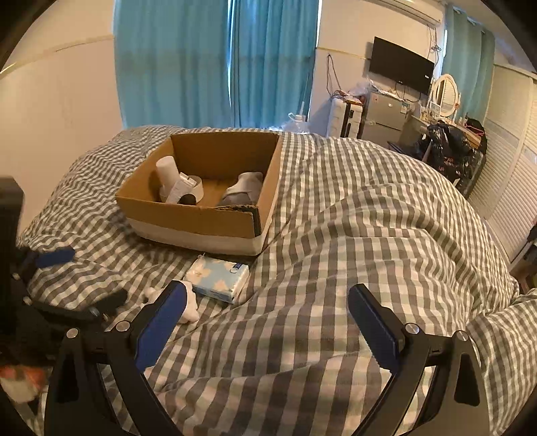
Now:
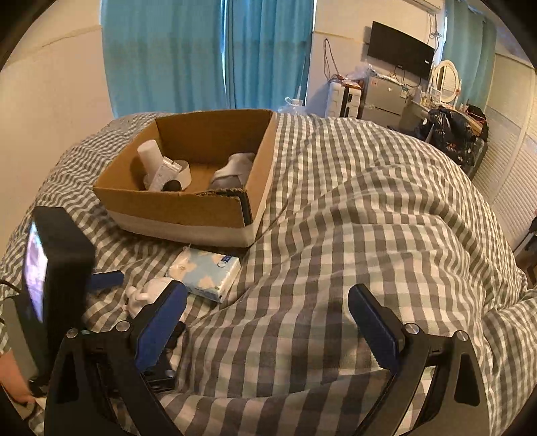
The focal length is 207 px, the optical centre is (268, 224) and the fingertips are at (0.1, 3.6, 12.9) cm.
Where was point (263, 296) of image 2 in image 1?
[271, 296]
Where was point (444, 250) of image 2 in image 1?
[425, 258]
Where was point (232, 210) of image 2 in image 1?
[244, 223]
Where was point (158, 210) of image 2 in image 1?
[176, 220]
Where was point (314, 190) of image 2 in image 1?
[315, 207]
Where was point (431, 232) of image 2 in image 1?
[414, 244]
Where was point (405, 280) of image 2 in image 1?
[387, 282]
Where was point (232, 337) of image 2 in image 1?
[246, 328]
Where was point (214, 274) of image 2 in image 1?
[227, 279]
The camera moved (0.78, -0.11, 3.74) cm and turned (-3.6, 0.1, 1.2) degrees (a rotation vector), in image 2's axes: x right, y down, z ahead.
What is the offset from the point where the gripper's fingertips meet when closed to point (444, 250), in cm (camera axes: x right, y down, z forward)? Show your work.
In image 1: (425, 258)
Lens distortion: too large to triangulate
Depth ≈ 13.6 cm
Right of the camera ≈ 16.0 cm
Down from the camera ≈ 2.3 cm
From the fingertips = (right, down, depth) - fingertips = (16.0, 2.3, 13.6) - (0.1, 3.6, 12.9) = (15.9, -1.3, 0.7) cm
Would closing now pinch that exact spot? no
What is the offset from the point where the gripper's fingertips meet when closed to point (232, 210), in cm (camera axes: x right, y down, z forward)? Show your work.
In image 1: (244, 223)
Lens distortion: too large to triangulate
Depth ≈ 19.3 cm
Right of the camera = (x - centre x) * depth / focal length = (232 - 268) * 19.3 / 207 = -3.4 cm
Down from the camera = (y - centre y) * depth / focal length = (210 - 224) * 19.3 / 207 = -1.3 cm
From the fingertips = (right, down, depth) - fingertips = (-3.4, -1.3, 19.3) - (0.1, 3.6, 12.9) = (-3.5, -4.9, 6.4) cm
Would closing now pinch that exact spot? no
